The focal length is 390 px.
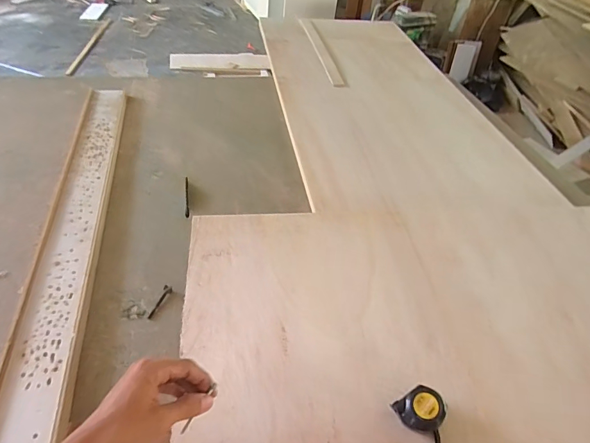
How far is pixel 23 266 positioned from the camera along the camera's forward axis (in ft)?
2.616

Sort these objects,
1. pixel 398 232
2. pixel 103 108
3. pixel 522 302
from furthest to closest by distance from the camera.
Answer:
pixel 103 108 > pixel 398 232 > pixel 522 302

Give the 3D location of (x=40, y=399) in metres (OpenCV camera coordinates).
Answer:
(-0.394, 0.275, 0.608)

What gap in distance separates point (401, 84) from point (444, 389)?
3.660 feet

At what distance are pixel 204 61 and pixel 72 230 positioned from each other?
2.046m

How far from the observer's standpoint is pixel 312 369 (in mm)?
632

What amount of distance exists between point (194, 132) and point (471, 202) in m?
0.808

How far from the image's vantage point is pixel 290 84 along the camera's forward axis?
1.398 m

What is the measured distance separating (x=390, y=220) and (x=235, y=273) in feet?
1.205

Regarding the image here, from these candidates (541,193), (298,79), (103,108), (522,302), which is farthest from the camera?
(298,79)

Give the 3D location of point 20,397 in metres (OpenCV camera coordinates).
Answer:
(-0.426, 0.273, 0.608)

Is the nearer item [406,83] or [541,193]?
[541,193]

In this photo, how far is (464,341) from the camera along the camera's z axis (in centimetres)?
68.9

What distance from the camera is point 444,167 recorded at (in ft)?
3.421

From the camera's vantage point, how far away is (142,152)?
42.76 inches

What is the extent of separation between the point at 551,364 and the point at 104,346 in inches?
30.69

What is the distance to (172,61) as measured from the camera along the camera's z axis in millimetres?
2607

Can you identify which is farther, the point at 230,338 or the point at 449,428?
the point at 230,338

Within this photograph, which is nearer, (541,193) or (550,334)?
(550,334)

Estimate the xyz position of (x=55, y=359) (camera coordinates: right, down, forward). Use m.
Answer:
(-0.401, 0.230, 0.656)

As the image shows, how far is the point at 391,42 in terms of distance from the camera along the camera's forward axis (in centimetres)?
174.7

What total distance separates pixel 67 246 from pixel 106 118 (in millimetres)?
498

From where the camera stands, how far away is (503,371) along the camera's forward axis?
0.661 metres
